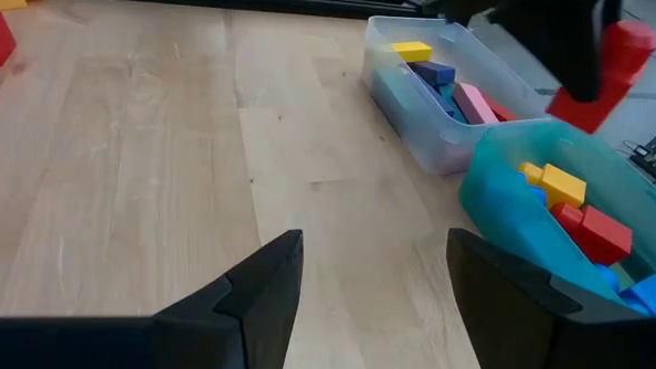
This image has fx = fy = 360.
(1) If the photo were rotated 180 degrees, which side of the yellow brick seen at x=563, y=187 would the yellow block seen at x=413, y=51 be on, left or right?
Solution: right
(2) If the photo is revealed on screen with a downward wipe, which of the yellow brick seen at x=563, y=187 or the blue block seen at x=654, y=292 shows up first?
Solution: the yellow brick
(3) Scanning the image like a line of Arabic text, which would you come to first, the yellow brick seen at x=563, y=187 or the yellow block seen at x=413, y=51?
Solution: the yellow brick
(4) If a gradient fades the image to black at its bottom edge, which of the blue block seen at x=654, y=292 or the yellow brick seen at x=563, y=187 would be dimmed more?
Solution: the blue block
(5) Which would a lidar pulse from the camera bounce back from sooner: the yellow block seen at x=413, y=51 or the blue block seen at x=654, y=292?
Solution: the blue block
